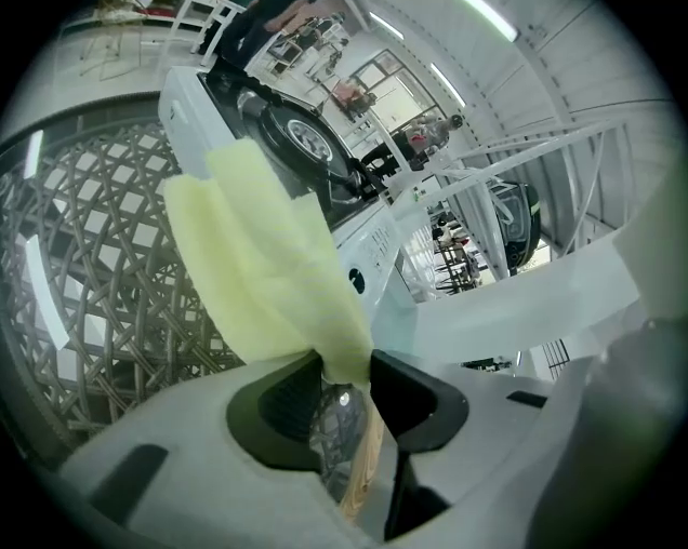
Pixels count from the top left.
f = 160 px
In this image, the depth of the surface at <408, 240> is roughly 83.6 centimetres.
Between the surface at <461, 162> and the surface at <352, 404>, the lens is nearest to the surface at <352, 404>.
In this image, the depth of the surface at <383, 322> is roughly 32.1 centimetres.
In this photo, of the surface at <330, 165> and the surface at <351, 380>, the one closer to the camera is the surface at <351, 380>.
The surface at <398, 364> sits 7.3 centimetres from the camera.
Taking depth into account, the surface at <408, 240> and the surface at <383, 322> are 64.6 centimetres apart.
